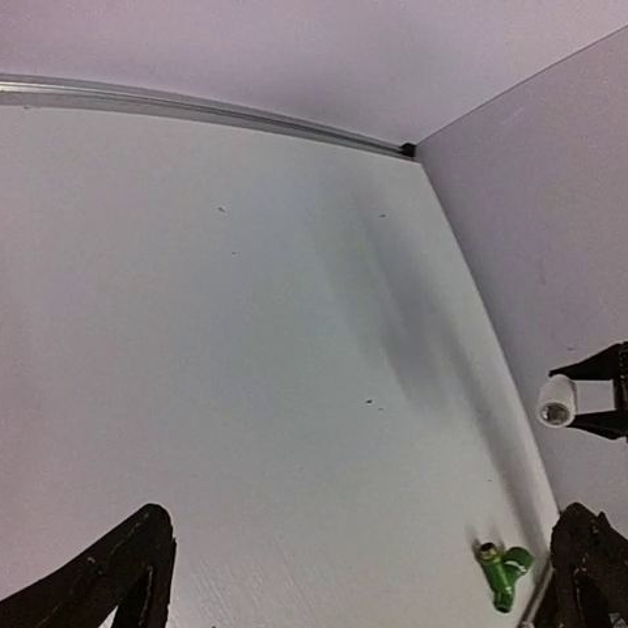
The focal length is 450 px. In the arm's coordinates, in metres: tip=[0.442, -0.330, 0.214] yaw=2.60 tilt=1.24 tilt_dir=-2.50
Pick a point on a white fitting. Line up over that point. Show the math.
White fitting: pixel (556, 399)
Spot straight below the gripper: (106, 532)
Gap right in the image ≈ 0.310 m
Gap up in the image ≈ 0.141 m
Image right, in the arm's axes = (cos(yaw), sin(yaw)) = (cos(2.60), sin(2.60)) = (-0.857, 0.516)
Image up, in the arm's axes = (-sin(yaw), cos(yaw)) = (-0.516, -0.857)
Move = gap right × image right + gap up × image up = 0.310 × (-0.857, 0.516) + 0.141 × (-0.516, -0.857) = (-0.338, 0.039) m
New position = tip + move = (0.442, -0.330) + (-0.338, 0.039) = (0.104, -0.291) m
Length of the move = √((-0.338)² + 0.039²) = 0.340 m
Lined up to begin with (within 0.02 m)? 0.340 ≥ 0.02, so no
